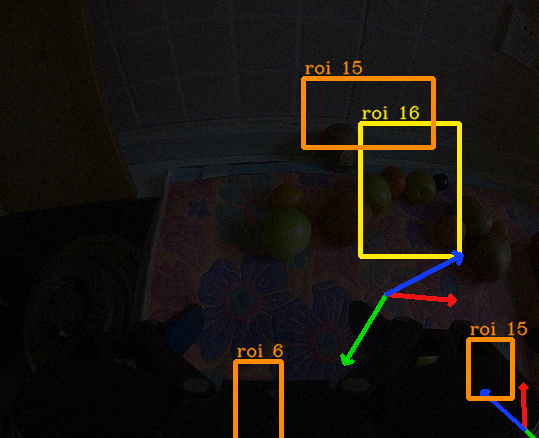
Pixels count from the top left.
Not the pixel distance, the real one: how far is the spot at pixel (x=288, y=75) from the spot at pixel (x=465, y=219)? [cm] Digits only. 29.4
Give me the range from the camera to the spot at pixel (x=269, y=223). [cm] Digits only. 27.1
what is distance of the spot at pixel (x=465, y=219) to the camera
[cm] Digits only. 29.0
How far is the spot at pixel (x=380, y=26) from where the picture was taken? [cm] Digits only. 24.7
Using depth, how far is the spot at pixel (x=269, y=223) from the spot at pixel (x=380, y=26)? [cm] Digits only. 27.3
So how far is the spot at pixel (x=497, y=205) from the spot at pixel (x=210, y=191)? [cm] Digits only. 45.7
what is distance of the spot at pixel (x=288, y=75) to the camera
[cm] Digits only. 31.2
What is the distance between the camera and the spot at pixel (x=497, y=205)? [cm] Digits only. 34.1
